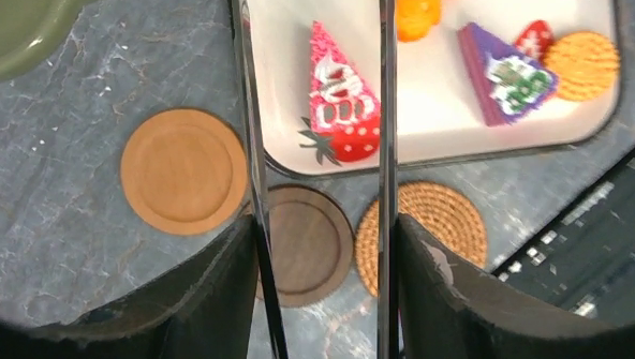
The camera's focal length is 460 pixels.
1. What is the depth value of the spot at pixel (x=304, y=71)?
Approximately 0.32 m
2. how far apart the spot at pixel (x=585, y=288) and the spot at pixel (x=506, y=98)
Approximately 0.17 m
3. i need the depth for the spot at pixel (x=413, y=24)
Approximately 0.31 m
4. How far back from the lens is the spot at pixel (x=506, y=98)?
Approximately 0.29 m
